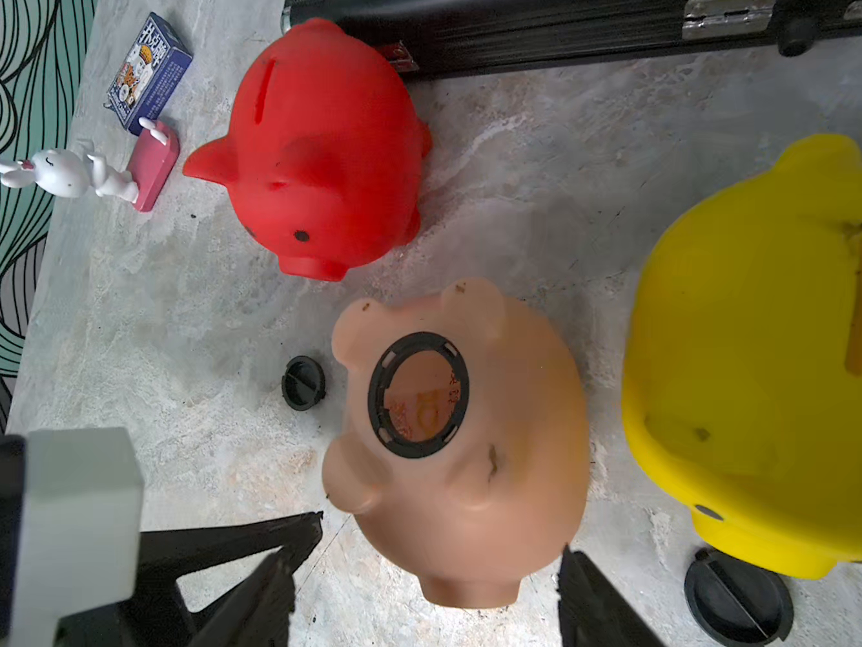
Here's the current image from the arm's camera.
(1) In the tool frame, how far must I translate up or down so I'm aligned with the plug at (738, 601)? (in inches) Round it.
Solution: Shift 4in down.
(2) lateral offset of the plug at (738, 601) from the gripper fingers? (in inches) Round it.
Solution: About 5in right, I think.
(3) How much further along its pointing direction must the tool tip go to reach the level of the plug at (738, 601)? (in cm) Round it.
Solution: 5cm.
